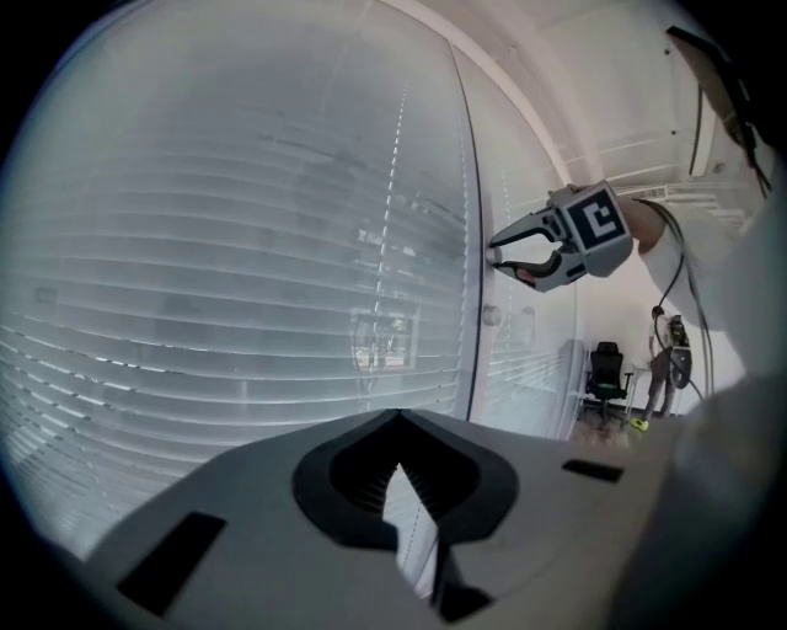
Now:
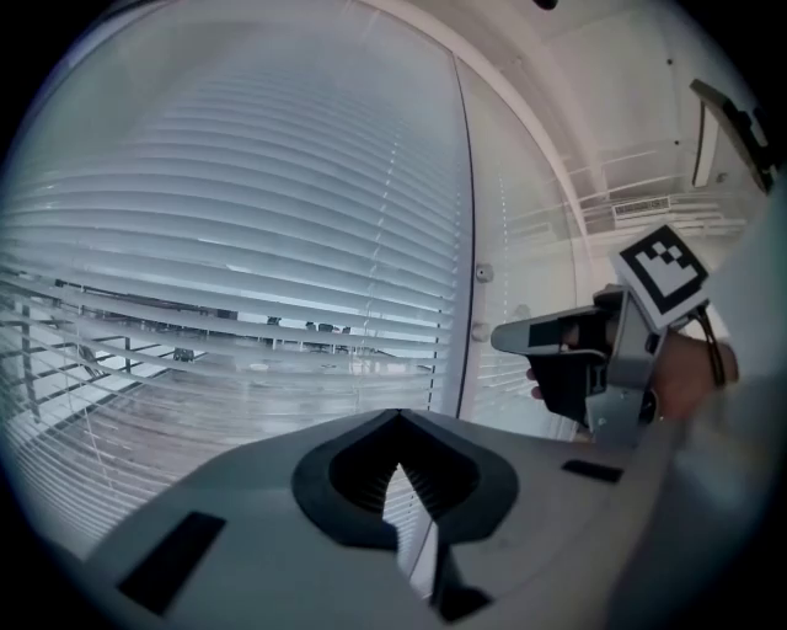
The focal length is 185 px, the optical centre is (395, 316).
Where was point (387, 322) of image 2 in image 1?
[397, 321]
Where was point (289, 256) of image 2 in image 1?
[289, 254]
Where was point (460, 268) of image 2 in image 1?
[468, 260]
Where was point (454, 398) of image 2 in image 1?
[466, 395]
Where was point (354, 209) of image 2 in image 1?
[357, 201]
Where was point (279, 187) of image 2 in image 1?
[275, 180]
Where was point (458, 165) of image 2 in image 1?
[459, 155]
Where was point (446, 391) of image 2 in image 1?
[459, 389]
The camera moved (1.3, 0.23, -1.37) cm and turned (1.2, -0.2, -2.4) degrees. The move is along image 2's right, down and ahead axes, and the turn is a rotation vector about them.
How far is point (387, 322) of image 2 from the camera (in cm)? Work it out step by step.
Same point in image 1: (397, 321)
Lens distortion: small
Corrected for the turn = (397, 321) rotated by (-1.2, 0.2, 2.4) degrees = (397, 325)
Shift in x = 397 − 387 = 10 px
Pixels from centre = 397 − 395 = 2 px
Depth = (focal length × move right − pixels from centre × move ahead) ÷ shift = (185 × 1.3 − 2 × (-1.37)) ÷ 10 = (240.5 − (-2.74)) ÷ 10 = 243.24 ÷ 10 = 24.3 cm
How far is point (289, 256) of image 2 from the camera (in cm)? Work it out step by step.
Same point in image 1: (289, 254)
Lens distortion: too large to triangulate
Depth by eye ≈ 17.9 cm
